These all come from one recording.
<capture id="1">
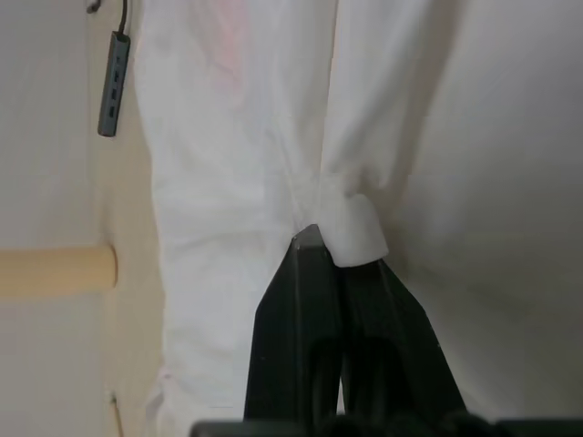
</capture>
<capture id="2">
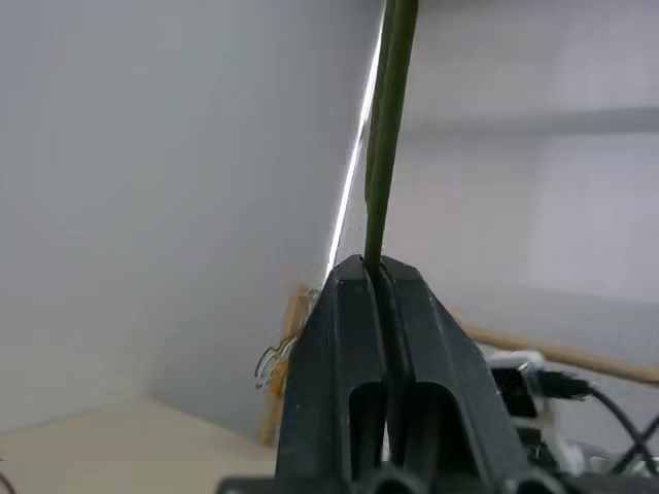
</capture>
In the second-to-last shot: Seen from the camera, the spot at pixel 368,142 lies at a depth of 8.1 cm.
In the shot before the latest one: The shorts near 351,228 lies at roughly 7.1 cm from the camera.
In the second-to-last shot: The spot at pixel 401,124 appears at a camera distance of 7.8 cm.
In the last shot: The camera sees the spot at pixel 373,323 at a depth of 6.9 cm.
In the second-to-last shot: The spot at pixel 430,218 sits 7.9 cm from the camera.
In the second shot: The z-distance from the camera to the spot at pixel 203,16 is 81.9 cm.
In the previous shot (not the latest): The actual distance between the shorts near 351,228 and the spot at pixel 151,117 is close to 22.5 cm.
